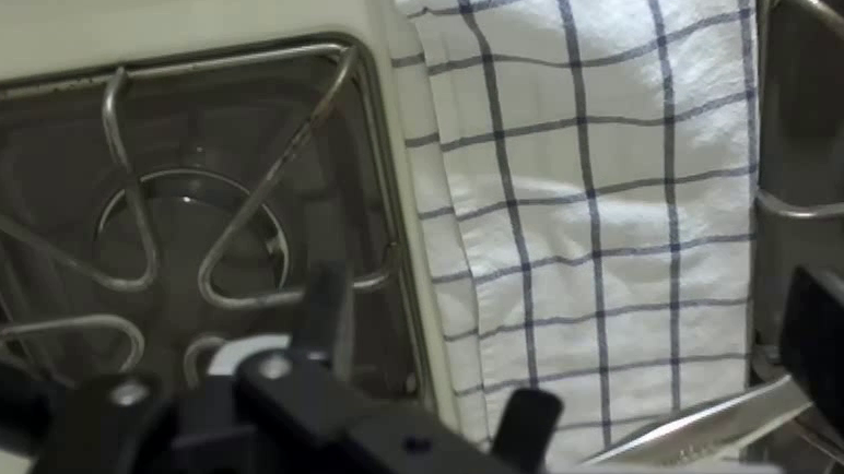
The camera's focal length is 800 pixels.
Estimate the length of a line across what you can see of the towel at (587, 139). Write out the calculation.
Real size ≈ 16.1 cm
Edges: (405, 142), (755, 138)
Size in pixels = √((755 - 405)² + (142 - 138)²) = 350 px
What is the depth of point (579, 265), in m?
0.405
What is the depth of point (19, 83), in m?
0.355
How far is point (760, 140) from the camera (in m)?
0.389
